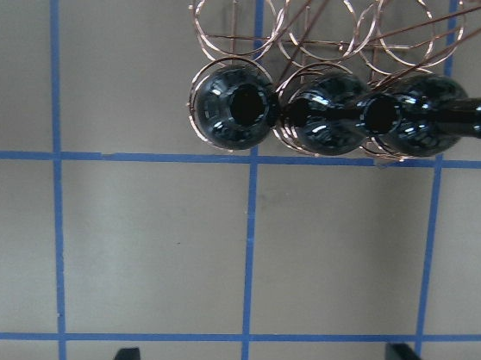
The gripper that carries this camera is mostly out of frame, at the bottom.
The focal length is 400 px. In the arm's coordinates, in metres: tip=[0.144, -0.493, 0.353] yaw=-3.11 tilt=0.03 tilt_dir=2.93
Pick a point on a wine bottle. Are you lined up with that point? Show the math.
Wine bottle: pixel (237, 101)
Going straight down, the gripper lands at: (232, 224)
Offset right in the picture: about -0.003 m
Offset up in the picture: about 0.114 m
Picture right, in the arm's axes = (cos(yaw), sin(yaw)) = (cos(-3.11), sin(-3.11)) = (-1.000, -0.032)
Picture up, in the arm's axes = (-sin(yaw), cos(yaw)) = (0.032, -1.000)
Move = offset right * picture right + offset up * picture up = -0.003 * (-1.000, -0.032) + 0.114 * (0.032, -1.000) = (0.007, -0.114) m
Goal = tip + move = (0.144, -0.493) + (0.007, -0.114) = (0.151, -0.607) m
Length of the move = sqrt(0.007^2 + (-0.114)^2) = 0.114 m
Lined up (within 0.02 m)? 0.114 >= 0.02, so no
